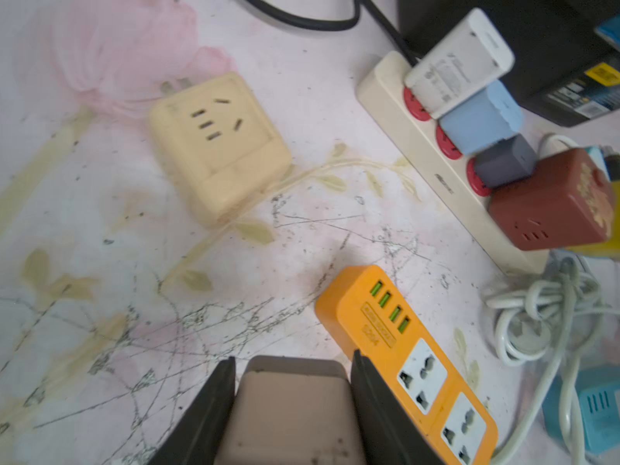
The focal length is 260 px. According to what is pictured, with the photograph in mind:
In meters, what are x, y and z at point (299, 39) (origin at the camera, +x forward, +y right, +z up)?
(0.234, -0.010, 0.165)

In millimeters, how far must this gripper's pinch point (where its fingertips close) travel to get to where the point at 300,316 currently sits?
94

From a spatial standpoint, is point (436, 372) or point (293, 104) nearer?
point (436, 372)

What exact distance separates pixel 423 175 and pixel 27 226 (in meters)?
0.303

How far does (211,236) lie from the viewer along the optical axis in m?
0.172

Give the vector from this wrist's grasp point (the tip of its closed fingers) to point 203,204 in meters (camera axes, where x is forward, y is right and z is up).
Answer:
(0.028, -0.046, 0.061)

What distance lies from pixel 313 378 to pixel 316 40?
26.3 centimetres

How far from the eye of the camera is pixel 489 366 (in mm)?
262

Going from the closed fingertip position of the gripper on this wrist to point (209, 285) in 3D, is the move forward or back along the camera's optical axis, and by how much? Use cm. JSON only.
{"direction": "forward", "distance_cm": 6.9}

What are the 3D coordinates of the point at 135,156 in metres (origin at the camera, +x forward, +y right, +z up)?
(0.159, -0.113, 0.046)

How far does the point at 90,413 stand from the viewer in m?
0.130

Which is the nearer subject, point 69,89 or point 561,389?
point 69,89

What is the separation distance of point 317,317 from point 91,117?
193 millimetres

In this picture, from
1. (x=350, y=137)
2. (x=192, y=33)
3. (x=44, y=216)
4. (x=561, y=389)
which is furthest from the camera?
(x=561, y=389)

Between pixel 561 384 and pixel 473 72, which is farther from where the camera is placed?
pixel 561 384

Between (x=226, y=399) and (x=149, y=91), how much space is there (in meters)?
0.186

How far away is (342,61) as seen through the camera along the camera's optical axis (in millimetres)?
251

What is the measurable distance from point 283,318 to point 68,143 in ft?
0.555

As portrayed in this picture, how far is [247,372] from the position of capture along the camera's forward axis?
9.3 cm

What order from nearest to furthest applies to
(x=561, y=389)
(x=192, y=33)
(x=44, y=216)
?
(x=44, y=216)
(x=192, y=33)
(x=561, y=389)

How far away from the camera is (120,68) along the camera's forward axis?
16.4cm

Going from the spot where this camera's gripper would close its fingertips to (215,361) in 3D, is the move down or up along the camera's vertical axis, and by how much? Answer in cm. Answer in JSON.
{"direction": "down", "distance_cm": 2.7}

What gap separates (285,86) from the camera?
21.8 cm

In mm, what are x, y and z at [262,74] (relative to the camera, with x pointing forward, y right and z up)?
(211, -40, 122)

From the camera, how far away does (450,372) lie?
199 mm

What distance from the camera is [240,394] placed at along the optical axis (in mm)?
83

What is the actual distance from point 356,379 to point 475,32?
0.729ft
